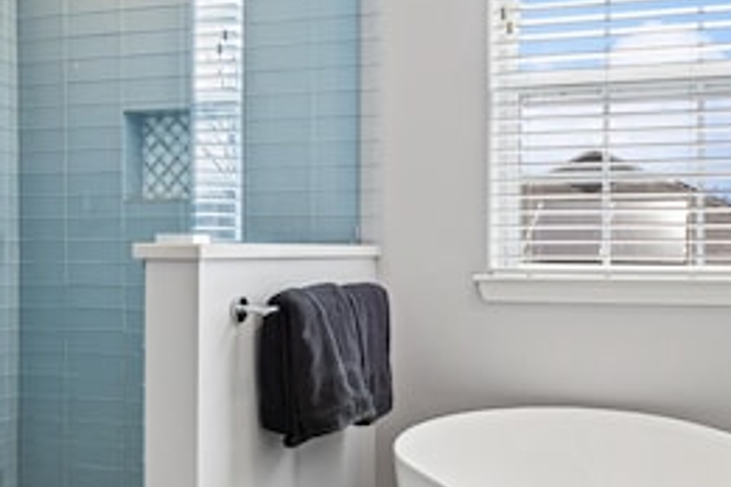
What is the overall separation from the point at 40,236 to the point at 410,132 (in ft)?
3.76

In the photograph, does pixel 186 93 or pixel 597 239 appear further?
pixel 597 239

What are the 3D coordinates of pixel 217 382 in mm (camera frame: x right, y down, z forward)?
(-312, 300, 1945)

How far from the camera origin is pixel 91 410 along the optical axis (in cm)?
214

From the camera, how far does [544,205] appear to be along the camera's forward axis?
2691mm

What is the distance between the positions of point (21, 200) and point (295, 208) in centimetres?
73

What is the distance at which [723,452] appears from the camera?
6.94 ft

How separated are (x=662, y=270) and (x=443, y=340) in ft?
2.33

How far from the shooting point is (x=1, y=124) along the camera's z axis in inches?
91.6

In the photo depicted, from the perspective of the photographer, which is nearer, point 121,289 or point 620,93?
point 121,289

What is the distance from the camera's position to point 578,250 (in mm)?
2642

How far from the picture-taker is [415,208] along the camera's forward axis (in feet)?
9.25

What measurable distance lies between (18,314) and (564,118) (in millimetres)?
1609

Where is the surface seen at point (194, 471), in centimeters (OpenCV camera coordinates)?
(-35, 47, 187)

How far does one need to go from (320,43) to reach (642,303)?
1.27 m

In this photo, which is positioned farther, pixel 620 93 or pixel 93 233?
pixel 620 93

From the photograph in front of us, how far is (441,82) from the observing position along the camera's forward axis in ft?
9.17

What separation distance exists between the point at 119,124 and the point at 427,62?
1.05 metres

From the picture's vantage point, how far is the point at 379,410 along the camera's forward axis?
2.45 m

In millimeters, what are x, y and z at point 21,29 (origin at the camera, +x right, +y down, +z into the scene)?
(-838, -527, 2303)

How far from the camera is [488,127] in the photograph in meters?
2.73
